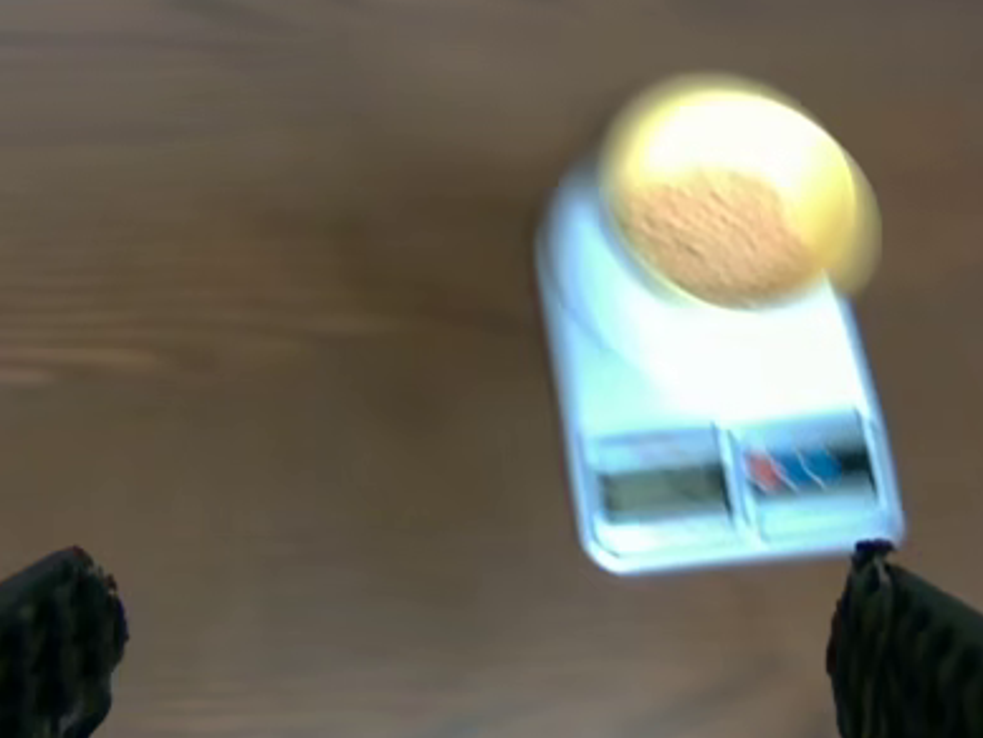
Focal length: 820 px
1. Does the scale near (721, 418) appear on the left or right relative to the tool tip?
Right
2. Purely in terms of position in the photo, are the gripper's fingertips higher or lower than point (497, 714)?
Higher
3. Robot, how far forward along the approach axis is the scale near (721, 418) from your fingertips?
27.2 cm
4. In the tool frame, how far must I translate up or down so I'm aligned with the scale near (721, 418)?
Down 15.0 cm
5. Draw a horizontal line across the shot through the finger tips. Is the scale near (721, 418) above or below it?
Above
